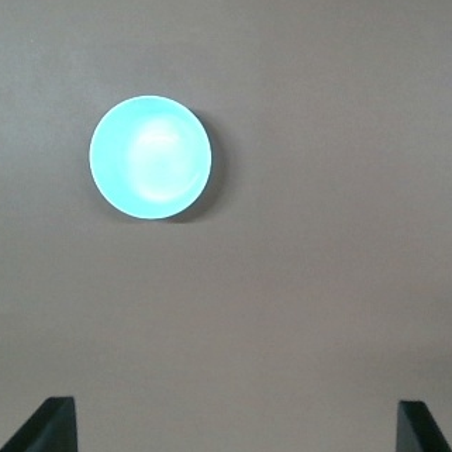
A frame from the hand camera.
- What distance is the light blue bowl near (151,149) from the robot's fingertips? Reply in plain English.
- The distance from the fingertips to the light blue bowl near (151,149) is 435 millimetres.
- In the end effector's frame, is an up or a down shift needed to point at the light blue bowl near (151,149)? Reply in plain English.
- In the end effector's frame, the vertical direction toward the light blue bowl near (151,149) is up.
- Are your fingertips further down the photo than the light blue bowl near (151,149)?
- Yes.
